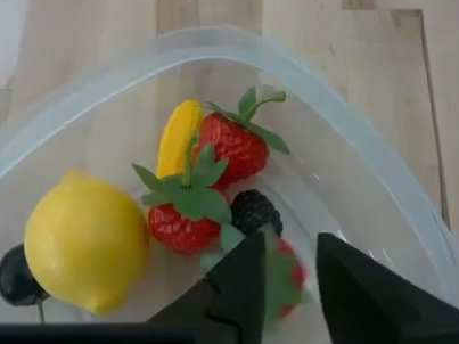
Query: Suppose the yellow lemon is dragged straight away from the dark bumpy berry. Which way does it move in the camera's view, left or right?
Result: left
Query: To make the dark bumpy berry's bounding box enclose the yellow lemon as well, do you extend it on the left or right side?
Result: left
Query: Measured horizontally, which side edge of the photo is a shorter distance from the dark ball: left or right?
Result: left
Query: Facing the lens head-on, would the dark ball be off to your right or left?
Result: right
